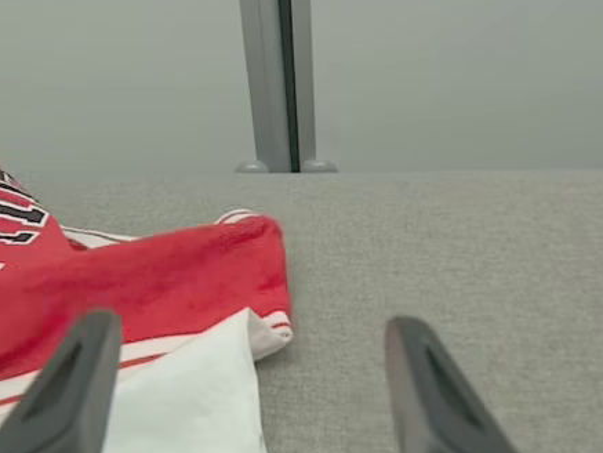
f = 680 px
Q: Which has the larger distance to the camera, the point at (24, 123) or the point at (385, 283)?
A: the point at (24, 123)
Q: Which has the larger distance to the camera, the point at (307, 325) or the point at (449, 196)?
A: the point at (449, 196)
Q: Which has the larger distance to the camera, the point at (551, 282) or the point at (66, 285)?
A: the point at (551, 282)
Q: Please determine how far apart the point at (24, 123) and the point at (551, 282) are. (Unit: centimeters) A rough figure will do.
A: about 61 cm
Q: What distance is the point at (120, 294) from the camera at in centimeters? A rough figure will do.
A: about 26 cm
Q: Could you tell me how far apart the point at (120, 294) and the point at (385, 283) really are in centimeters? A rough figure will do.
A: about 11 cm
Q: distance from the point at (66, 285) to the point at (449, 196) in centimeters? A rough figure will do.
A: about 21 cm
